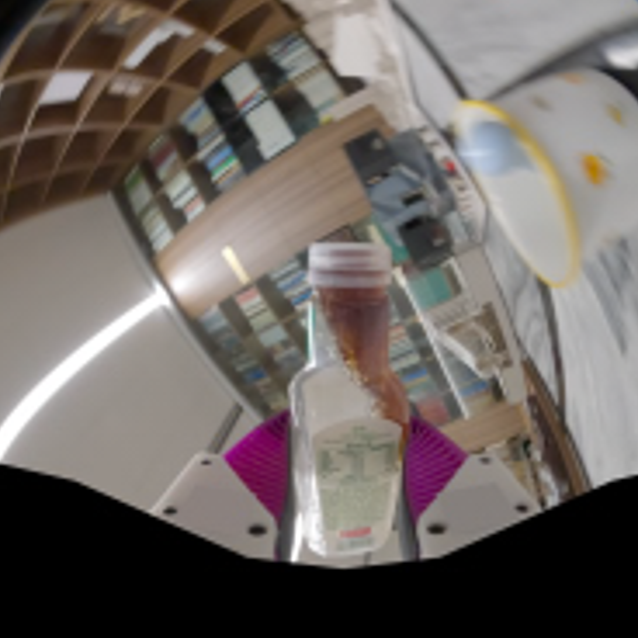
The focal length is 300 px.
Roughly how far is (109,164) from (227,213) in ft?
5.02

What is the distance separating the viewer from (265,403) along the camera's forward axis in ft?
10.74

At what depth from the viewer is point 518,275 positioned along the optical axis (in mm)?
486

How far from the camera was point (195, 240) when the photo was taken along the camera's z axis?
2.56 m

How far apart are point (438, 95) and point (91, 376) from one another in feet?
9.31

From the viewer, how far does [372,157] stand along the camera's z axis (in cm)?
56.2

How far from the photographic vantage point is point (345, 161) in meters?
1.97

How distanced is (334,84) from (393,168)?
1.82m

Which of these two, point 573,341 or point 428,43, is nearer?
point 428,43

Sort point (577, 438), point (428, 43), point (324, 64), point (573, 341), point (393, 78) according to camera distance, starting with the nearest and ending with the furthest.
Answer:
point (428, 43) < point (573, 341) < point (577, 438) < point (393, 78) < point (324, 64)

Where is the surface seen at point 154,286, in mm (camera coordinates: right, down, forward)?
(-1740, -309, 2838)

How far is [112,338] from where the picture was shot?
7.573 feet

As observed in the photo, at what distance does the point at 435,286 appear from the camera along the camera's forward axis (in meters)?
2.30

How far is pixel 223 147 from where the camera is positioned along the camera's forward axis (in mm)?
2133

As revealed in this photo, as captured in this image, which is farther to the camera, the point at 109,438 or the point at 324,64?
the point at 109,438

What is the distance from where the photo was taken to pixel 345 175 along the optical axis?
6.630 feet

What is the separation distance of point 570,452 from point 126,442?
284.2cm

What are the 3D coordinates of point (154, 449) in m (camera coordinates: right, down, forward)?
(-1.511, 1.203, 2.256)

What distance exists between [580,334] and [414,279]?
2.12 meters

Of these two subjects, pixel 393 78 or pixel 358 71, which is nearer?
pixel 393 78

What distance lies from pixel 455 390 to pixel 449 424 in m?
0.52

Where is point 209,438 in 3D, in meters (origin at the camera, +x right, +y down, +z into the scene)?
(-1.143, 1.249, 2.825)

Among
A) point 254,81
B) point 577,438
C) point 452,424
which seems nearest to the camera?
point 577,438
